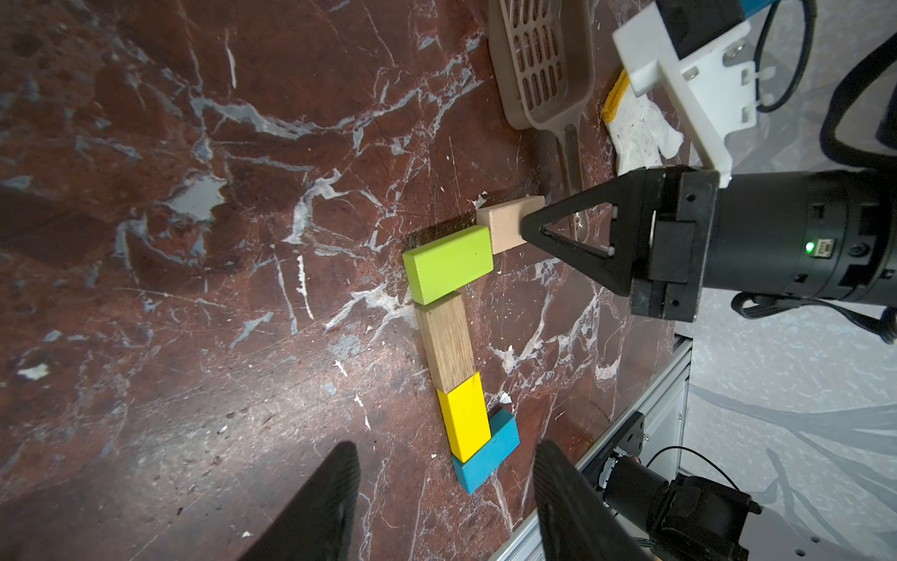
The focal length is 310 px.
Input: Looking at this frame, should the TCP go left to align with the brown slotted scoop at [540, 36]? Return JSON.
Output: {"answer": false}
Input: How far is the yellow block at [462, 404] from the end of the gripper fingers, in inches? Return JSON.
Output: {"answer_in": 5.2}
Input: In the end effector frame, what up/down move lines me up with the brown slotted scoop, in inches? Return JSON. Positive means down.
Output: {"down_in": -5.2}
